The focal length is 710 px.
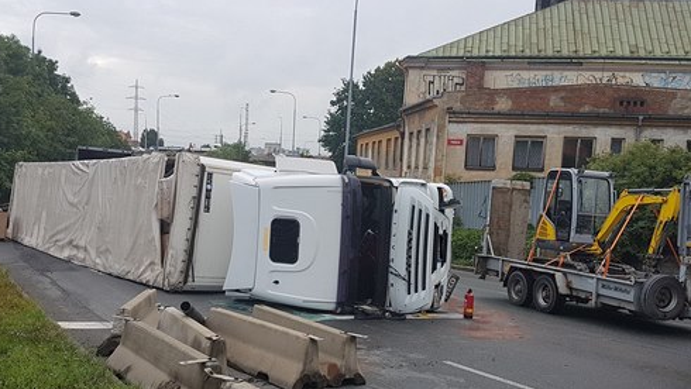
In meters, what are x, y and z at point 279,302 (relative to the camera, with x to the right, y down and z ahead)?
(-1.07, 1.77, 11.50)

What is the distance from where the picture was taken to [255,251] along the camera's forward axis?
1158 cm

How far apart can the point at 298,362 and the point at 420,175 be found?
3302 centimetres

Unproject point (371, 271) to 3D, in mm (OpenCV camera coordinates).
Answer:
(432, 1278, 11724)

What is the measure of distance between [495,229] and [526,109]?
14.3 metres

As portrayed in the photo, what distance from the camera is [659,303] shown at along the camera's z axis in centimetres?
1169

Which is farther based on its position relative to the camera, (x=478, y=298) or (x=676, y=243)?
(x=478, y=298)

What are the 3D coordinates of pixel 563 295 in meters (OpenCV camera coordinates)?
(4.18, 1.94, 13.62)

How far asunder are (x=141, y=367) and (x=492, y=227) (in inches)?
669

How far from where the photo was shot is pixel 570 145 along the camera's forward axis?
112 feet

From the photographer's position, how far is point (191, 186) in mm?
13242

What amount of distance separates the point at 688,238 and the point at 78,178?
14017mm

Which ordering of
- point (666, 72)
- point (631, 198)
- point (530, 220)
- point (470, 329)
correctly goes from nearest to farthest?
point (470, 329) → point (631, 198) → point (530, 220) → point (666, 72)

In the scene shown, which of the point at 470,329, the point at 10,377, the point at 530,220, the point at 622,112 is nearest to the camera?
the point at 10,377

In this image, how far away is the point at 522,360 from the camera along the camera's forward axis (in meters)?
9.17

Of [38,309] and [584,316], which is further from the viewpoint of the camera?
[584,316]

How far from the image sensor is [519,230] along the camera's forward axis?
21.6 m

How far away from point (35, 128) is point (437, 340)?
31.9 metres

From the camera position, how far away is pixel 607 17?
47.4m

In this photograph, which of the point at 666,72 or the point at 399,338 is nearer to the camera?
the point at 399,338

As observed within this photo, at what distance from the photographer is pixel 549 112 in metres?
34.2

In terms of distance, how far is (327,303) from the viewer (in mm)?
11112

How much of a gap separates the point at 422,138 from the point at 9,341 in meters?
33.6
